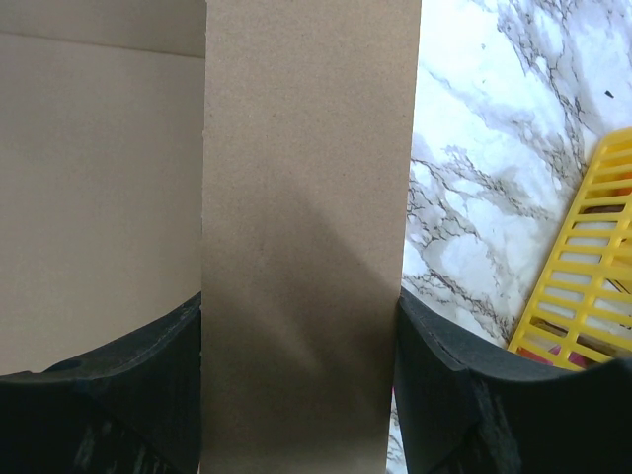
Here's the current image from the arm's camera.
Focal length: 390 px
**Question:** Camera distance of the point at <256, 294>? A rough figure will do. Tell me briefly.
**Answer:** Approximately 11 cm.

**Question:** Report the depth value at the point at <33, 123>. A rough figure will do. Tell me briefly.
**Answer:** Maybe 24 cm.

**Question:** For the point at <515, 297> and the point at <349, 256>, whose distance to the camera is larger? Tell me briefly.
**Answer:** The point at <515, 297>.

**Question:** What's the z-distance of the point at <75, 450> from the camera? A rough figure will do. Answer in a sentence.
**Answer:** I'd say 6 cm.

